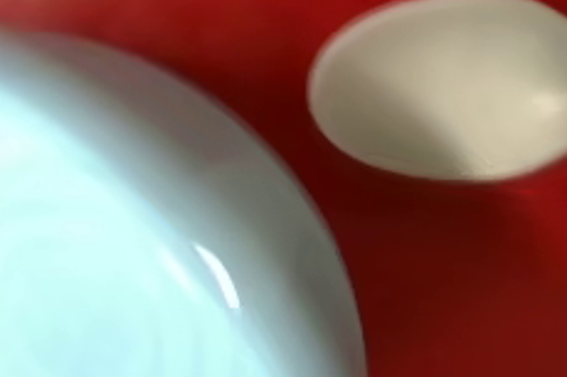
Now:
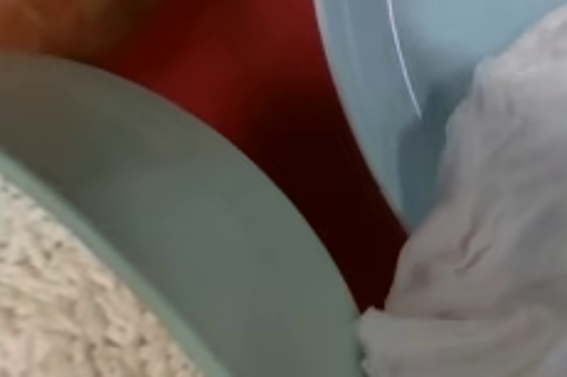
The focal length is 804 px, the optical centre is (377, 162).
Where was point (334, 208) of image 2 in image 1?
out of view
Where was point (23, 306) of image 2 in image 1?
out of view
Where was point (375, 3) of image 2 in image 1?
out of view
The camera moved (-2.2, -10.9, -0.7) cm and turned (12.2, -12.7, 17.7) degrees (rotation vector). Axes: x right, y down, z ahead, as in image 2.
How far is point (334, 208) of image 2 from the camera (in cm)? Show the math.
Same point in image 1: out of view, so can't triangulate
Estimated depth ≈ 15.3 cm
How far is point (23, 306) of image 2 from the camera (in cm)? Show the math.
Same point in image 1: out of view, so can't triangulate
Estimated depth ≈ 12.2 cm
